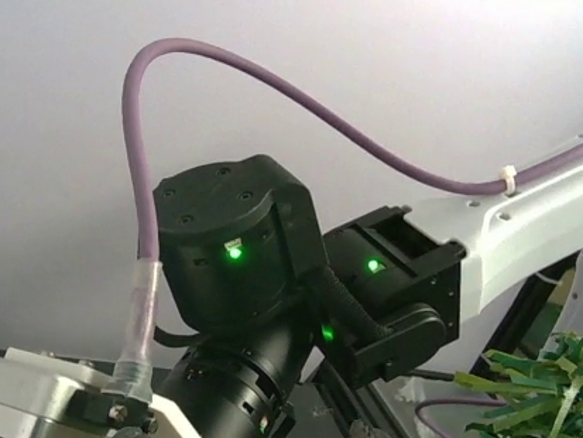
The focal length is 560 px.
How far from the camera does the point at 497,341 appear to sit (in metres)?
0.916

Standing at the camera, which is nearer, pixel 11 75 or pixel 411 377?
pixel 11 75

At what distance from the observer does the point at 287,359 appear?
267 millimetres

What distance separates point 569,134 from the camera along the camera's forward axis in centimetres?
78.3

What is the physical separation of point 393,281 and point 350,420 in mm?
484

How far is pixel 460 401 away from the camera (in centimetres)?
81.4

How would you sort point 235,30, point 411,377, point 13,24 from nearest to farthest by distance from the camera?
point 13,24
point 235,30
point 411,377

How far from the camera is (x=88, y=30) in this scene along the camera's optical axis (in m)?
0.528

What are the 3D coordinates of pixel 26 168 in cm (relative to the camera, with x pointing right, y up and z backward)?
(-27.5, 5.2, -55.9)

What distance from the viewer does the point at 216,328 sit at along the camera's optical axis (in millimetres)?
244

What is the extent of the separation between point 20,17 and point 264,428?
0.450 meters

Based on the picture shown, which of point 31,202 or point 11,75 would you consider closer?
point 11,75

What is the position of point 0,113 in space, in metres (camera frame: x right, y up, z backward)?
(-0.285, 0.103, -0.530)

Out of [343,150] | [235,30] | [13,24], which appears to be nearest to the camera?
[13,24]

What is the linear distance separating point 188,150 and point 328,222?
204mm

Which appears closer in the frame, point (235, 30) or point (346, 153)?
point (235, 30)

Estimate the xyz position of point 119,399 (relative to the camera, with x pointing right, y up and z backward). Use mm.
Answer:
(-56, -58, -172)

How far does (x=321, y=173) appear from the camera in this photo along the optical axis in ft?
2.219

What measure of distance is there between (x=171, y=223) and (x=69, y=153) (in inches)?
15.55

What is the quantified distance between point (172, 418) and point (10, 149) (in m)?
0.446

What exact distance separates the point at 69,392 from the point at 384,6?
0.559m

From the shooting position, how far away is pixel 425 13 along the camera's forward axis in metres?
0.638

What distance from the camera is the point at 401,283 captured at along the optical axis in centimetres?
27.4
